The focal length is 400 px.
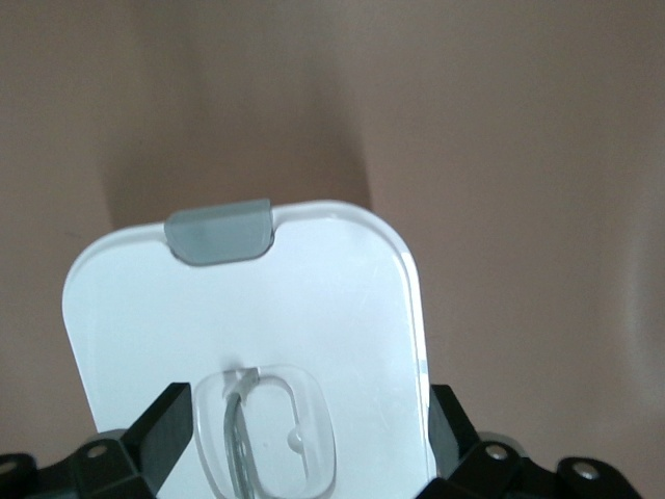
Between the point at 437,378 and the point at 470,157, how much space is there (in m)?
0.236

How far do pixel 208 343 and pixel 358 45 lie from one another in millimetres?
282

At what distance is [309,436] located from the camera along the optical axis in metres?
0.289

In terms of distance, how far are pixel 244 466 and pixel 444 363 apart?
0.772ft

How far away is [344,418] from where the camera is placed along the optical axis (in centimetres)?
28.3

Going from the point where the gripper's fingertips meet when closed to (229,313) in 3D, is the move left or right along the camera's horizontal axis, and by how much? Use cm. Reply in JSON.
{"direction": "left", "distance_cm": 5.9}

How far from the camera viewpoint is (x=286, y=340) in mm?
267

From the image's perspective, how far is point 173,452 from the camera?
0.134m

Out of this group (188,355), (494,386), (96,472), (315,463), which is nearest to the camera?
(96,472)

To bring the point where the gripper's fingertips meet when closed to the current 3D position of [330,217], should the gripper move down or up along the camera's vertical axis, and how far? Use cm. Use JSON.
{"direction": "up", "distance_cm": 8.4}

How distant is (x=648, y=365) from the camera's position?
0.439m

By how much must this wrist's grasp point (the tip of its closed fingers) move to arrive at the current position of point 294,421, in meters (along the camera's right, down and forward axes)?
(-0.019, 0.057, 0.122)

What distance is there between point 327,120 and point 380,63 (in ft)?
0.224

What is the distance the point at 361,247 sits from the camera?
9.78 inches

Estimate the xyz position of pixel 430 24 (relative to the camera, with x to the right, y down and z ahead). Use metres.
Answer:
(0.084, -0.203, 0.354)

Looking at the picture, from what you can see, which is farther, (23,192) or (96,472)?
(23,192)

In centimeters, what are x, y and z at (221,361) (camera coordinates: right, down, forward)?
(-7.7, 7.2, 27.1)

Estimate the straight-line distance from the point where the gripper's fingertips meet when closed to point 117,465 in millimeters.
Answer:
79

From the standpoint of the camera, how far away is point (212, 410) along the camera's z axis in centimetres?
28.4

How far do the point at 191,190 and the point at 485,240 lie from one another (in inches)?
11.52

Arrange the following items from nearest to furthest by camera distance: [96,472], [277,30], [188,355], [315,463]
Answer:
[96,472]
[188,355]
[315,463]
[277,30]

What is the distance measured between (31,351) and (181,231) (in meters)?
0.316

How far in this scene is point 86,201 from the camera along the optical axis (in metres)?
0.386

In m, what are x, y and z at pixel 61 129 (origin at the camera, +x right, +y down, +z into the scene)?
(-0.254, -0.115, 0.370)

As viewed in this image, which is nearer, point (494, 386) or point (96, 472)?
point (96, 472)

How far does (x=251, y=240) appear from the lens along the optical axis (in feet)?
0.792

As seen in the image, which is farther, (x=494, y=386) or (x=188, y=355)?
(x=494, y=386)
